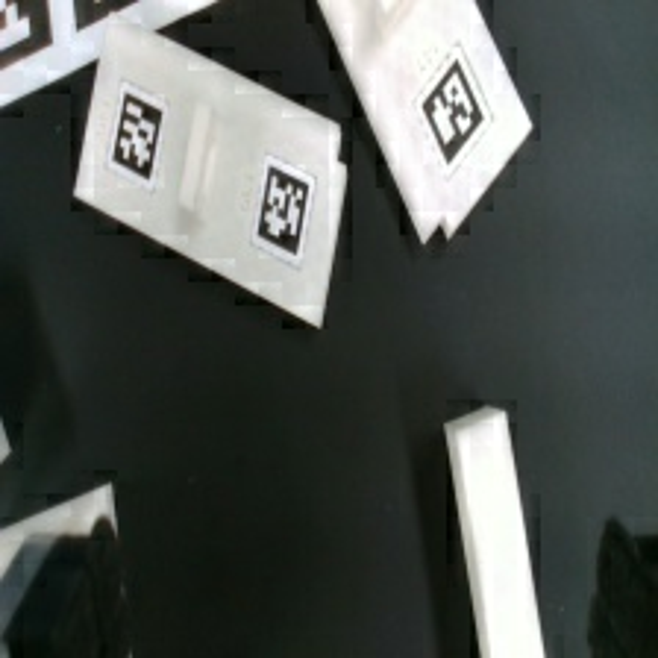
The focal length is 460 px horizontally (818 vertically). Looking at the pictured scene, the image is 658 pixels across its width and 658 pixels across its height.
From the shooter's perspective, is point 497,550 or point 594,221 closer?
point 497,550

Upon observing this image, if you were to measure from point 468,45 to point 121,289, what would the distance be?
179 mm

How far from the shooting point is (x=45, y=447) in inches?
9.20

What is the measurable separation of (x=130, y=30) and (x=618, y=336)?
0.795 ft

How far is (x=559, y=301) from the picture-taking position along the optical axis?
0.21 m

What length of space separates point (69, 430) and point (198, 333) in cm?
7.1

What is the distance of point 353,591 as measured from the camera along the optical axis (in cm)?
21.8

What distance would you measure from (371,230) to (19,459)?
0.19 m

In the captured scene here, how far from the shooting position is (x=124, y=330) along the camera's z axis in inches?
9.14

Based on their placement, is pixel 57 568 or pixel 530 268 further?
pixel 530 268

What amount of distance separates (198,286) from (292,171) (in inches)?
2.27

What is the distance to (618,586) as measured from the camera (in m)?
0.08

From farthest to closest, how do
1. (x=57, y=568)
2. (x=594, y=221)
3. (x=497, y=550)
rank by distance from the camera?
(x=594, y=221) > (x=497, y=550) > (x=57, y=568)

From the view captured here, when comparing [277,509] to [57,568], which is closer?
[57,568]

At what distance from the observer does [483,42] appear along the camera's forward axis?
209 mm

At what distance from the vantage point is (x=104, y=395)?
0.761ft

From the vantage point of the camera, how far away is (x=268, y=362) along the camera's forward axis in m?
0.23

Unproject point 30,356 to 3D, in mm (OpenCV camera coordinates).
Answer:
(-153, 9, 236)

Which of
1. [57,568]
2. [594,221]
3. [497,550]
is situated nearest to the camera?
[57,568]

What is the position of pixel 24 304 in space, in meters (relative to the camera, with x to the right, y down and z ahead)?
(-0.157, -0.006, 0.237)

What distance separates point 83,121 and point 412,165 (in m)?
0.17

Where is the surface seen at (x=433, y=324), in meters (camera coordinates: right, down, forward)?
(0.047, 0.000, 0.219)

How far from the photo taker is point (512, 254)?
0.22m
